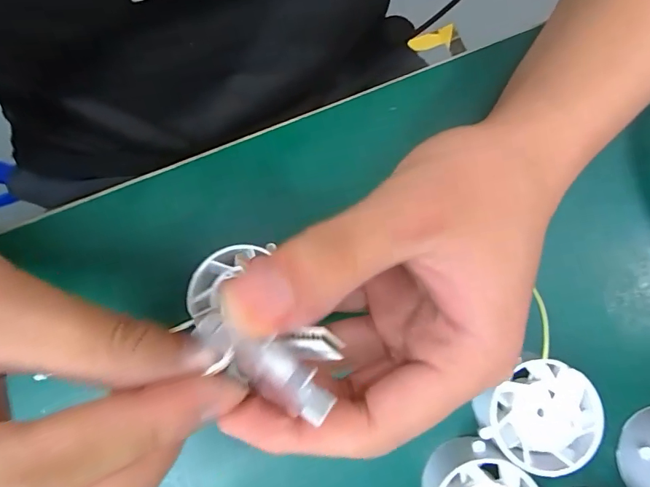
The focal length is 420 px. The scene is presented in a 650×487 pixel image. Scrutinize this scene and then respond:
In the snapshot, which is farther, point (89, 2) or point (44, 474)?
point (89, 2)

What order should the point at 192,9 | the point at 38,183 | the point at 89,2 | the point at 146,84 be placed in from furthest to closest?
the point at 38,183
the point at 146,84
the point at 192,9
the point at 89,2

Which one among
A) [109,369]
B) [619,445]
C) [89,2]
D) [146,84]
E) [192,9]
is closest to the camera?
[109,369]

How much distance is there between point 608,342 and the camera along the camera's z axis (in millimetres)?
215

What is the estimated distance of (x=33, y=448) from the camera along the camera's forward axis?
0.10 meters

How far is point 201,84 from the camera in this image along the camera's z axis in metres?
0.32

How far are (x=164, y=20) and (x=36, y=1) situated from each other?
0.207 feet

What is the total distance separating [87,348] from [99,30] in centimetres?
20.9

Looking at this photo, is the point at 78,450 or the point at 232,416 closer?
the point at 78,450

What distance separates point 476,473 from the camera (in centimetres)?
18.3

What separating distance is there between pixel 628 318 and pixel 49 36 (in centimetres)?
35.1

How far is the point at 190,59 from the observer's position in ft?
0.98

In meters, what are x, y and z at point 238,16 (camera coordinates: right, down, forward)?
(-0.053, -0.145, 0.278)

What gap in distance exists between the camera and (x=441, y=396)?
0.13 meters

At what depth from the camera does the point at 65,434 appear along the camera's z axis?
10.5 centimetres

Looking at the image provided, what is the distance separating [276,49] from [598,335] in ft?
0.92

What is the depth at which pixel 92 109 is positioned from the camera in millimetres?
335

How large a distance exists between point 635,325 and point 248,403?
8.25 inches

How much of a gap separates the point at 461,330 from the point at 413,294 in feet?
0.13

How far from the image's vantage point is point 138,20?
0.840 feet

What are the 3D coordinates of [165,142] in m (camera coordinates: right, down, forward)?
(-0.126, -0.082, 0.363)

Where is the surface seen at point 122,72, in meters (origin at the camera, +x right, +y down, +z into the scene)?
(-0.130, -0.112, 0.296)

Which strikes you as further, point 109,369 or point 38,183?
point 38,183
